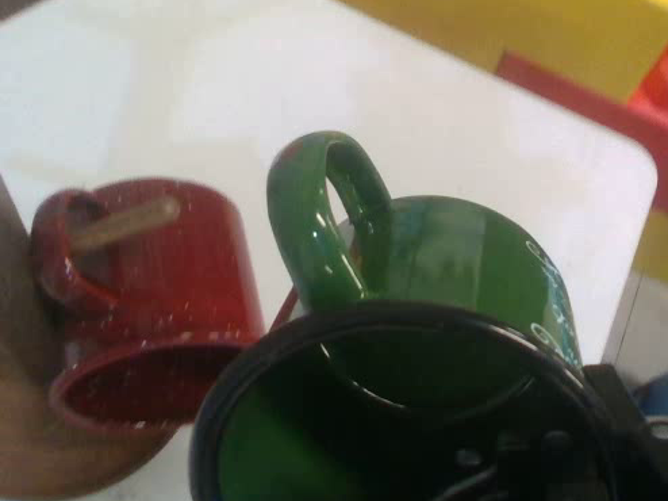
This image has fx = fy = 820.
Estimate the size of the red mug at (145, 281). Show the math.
True size ≈ 12.1 cm
Edges: (130, 180), (168, 426)
Size in the image = √((168 − 130)² + (426 − 180)²) = 249 px
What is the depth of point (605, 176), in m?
0.577
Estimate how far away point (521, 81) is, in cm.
101.9
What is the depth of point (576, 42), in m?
0.935
